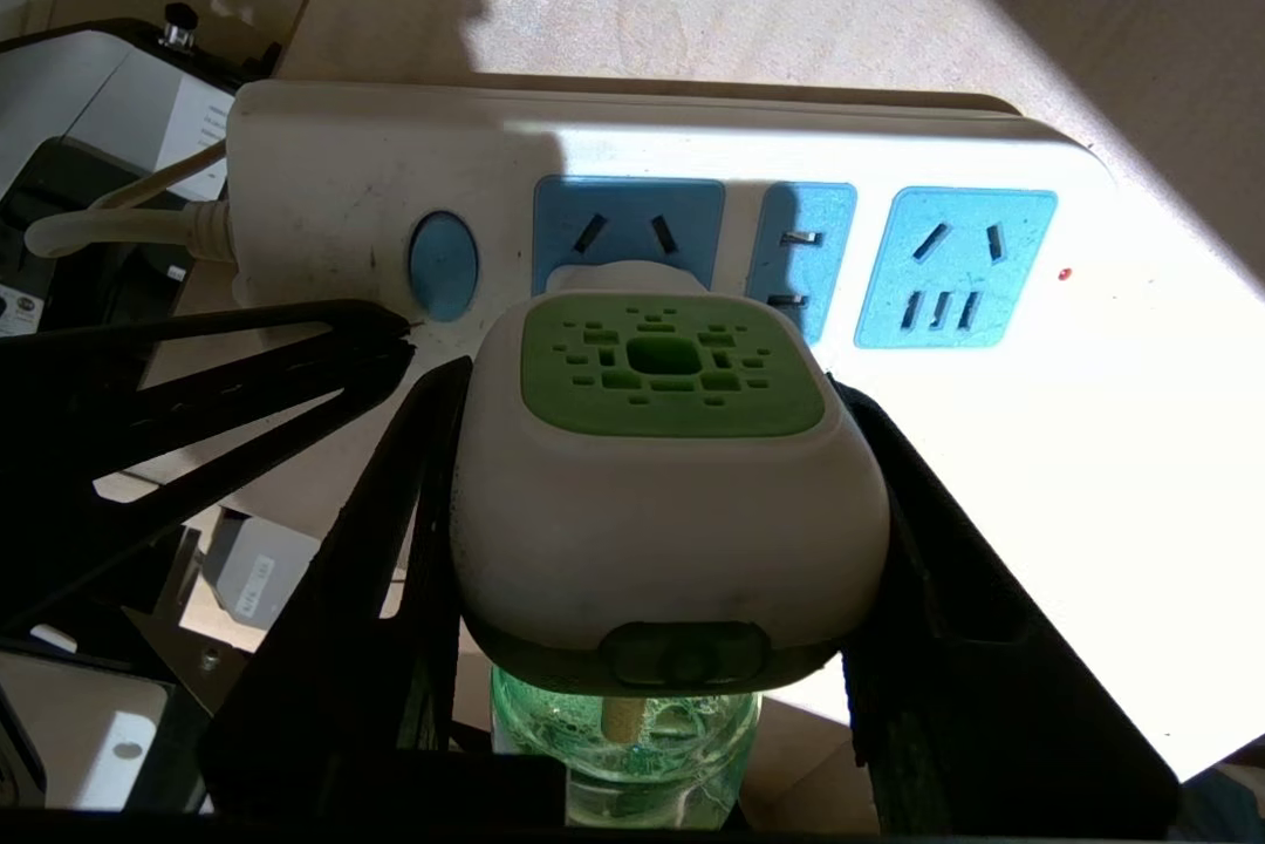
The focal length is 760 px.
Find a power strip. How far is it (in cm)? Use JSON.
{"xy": [877, 215], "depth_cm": 14.6}
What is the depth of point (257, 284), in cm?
13.7
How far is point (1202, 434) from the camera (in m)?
0.234
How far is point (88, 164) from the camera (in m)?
0.636
